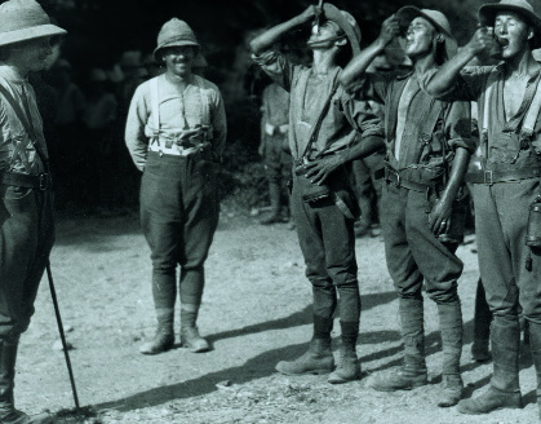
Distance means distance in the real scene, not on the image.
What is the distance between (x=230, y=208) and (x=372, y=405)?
7.65 metres

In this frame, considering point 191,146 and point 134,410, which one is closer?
point 134,410

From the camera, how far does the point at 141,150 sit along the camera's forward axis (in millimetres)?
7637

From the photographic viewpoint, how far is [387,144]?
6241mm

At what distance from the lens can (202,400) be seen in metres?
6.43

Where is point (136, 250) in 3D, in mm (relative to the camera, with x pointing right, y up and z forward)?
(-1480, -417, 11396)

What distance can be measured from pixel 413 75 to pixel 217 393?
2344 millimetres

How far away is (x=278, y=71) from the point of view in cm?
684

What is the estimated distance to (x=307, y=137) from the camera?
655 cm

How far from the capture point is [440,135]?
600 centimetres

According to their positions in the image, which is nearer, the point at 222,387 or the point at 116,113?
the point at 222,387

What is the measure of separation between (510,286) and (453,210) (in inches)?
21.2

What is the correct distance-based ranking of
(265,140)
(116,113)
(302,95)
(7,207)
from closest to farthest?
(7,207)
(302,95)
(265,140)
(116,113)

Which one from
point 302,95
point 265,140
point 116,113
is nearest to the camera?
point 302,95

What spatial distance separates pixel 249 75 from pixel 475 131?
675 cm

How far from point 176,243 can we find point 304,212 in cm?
132

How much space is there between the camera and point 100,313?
8899mm

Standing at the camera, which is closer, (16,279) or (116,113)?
(16,279)

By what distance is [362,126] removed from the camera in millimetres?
6442

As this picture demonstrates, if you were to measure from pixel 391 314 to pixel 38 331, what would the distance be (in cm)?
285

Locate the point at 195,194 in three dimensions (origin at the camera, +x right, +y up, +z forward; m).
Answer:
(-0.54, 0.13, 7.43)

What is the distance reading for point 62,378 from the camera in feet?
22.8

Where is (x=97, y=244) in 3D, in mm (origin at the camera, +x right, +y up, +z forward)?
(-1949, -368, 11650)
